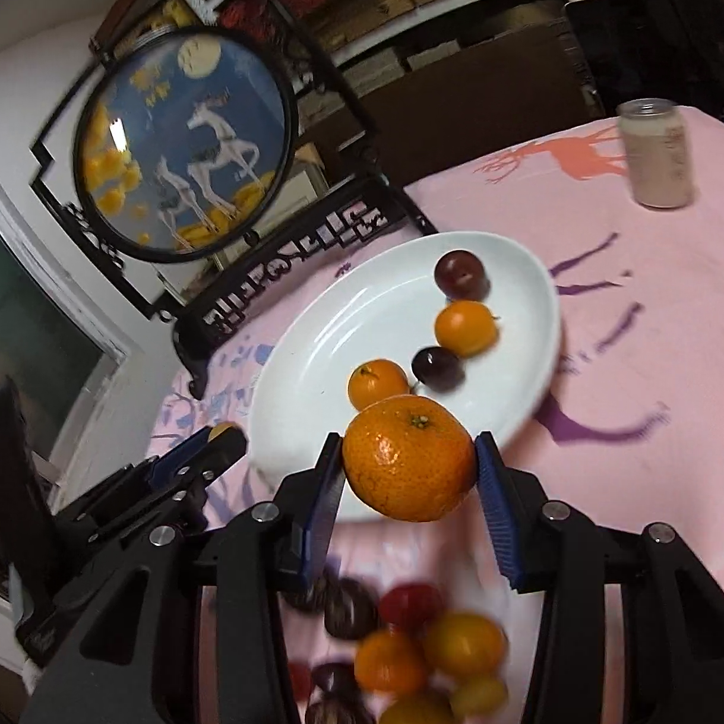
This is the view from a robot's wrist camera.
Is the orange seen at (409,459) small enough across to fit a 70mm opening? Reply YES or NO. YES.
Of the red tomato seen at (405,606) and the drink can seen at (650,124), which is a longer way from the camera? The drink can.
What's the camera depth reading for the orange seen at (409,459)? 101mm.
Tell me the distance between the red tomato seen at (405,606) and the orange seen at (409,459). 100mm.
